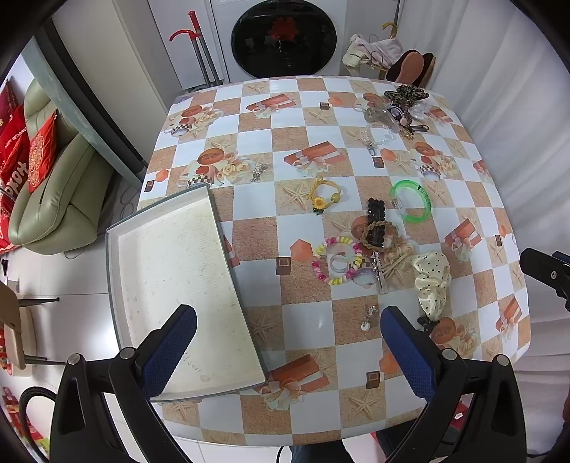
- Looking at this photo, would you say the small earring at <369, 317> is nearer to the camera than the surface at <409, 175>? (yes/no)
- Yes
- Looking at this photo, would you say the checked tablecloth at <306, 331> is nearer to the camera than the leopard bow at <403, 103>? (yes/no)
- Yes
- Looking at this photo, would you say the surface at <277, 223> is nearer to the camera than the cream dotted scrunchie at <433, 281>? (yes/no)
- No
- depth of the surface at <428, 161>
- 35.2 centimetres
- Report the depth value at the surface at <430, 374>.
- 5.4 centimetres
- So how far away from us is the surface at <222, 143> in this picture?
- 37.5 centimetres
